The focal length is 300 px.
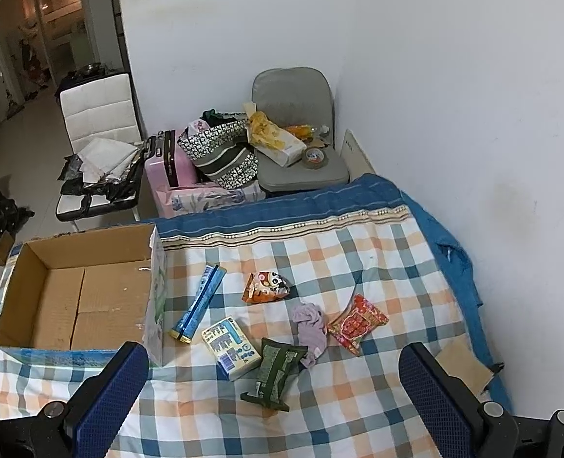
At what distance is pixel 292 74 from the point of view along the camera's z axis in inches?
49.59

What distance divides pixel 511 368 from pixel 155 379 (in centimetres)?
70.6

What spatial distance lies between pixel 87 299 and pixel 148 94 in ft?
3.58

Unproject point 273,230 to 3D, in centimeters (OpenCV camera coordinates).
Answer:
(-1.7, 0.3, 65.4)

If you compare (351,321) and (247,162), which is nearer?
(351,321)

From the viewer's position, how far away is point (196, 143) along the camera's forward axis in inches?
45.36

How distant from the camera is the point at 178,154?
4.033 feet

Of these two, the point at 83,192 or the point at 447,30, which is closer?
the point at 447,30

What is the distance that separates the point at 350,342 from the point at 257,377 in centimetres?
17.5

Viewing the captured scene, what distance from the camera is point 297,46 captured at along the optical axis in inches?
46.22

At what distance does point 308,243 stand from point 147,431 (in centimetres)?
47.8

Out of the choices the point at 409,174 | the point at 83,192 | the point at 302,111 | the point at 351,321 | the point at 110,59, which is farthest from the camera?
the point at 110,59

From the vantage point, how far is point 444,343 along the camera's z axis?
50.9cm

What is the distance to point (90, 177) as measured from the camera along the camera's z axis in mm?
1138

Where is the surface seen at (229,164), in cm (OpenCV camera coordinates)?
(-21.8, -27.3, 123.8)

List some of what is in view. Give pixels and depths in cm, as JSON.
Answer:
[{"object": "dark green pack", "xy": [276, 373], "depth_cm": 42.1}, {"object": "white chair", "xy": [101, 113], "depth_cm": 118.1}, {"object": "brown card", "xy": [463, 366], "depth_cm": 46.4}, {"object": "orange snack bag", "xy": [267, 286], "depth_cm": 52.9}, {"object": "lilac cloth", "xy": [309, 324], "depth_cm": 48.8}, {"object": "red snack bag", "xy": [357, 323], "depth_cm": 51.8}]

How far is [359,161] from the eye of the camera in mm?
1206

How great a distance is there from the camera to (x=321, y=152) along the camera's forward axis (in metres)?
1.29
